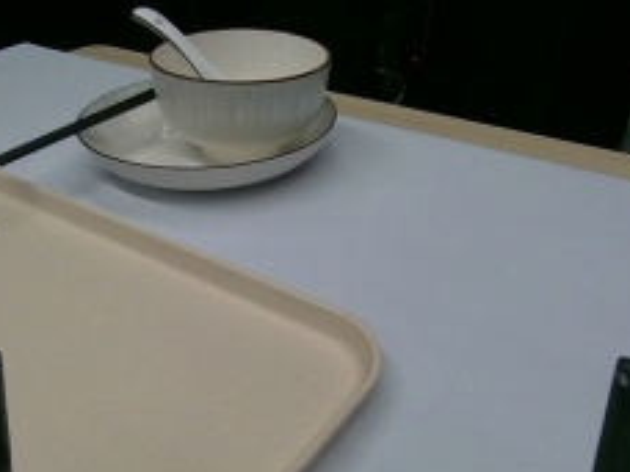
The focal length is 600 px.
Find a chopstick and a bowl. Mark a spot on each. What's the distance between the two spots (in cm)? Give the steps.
Chopstick: pixel (1, 161), depth ≈ 36.5 cm
Bowl: pixel (247, 111), depth ≈ 35.5 cm
Difference across the image ≈ 15.2 cm
Depth difference = 36.5 − 35.5 = 1.0 cm
Total distance = √(difference across the image² + depth difference²) = √(15.2² + 1.0²) = 15.2 cm
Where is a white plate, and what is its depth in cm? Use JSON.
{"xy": [147, 142], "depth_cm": 42.7}
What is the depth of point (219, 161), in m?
0.390
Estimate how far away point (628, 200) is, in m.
0.355
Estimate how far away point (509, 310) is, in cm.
28.4
